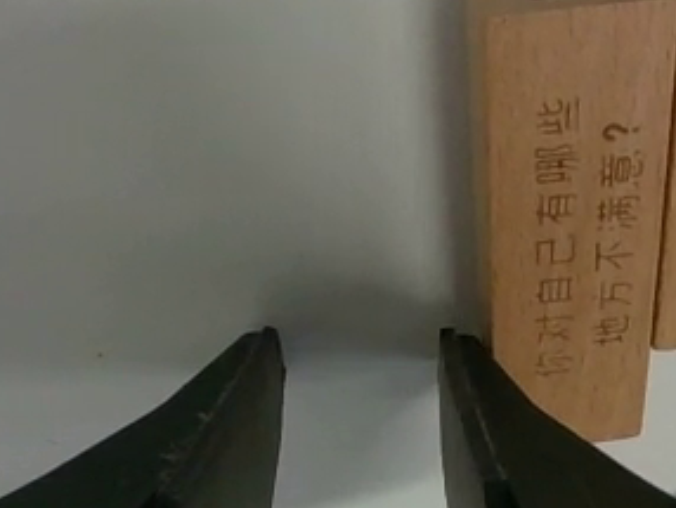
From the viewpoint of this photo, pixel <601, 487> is 8 cm away.
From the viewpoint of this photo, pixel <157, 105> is 13 cm away.
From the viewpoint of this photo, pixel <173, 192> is 13 cm away.
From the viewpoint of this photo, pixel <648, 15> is 11 cm away.
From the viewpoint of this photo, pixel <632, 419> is 15 cm away.
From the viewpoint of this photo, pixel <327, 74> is 12 cm away.
